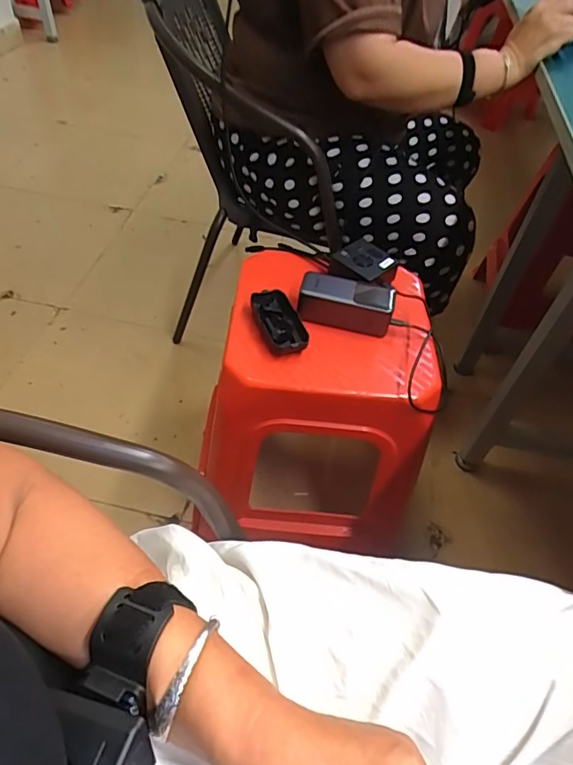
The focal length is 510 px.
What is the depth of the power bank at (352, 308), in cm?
73.7
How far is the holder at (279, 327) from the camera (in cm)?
71.7
